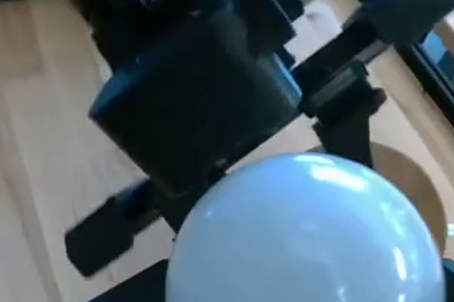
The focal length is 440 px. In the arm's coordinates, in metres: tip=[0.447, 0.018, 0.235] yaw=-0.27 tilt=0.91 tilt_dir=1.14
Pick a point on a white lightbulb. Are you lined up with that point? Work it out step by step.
White lightbulb: pixel (307, 294)
Where the gripper would land, going straight down: (308, 276)
Gap right in the picture ≈ -0.008 m
Gap up in the picture ≈ -0.013 m
Picture right, in the arm's axes = (cos(yaw), sin(yaw)) = (cos(-0.27), sin(-0.27)) = (0.964, -0.267)
Picture up, in the arm's axes = (-sin(yaw), cos(yaw)) = (0.267, 0.964)
Move = gap right × picture right + gap up × picture up = -0.008 × (0.964, -0.267) + (-0.013) × (0.267, 0.964) = (-0.011, -0.010) m
New position = tip + move = (0.447, 0.018) + (-0.011, -0.010) = (0.436, 0.008) m
Length of the move = √((-0.011)² + (-0.010)²) = 0.015 m
Lined up (within 0.02 m)? 0.015 < 0.02, so yes
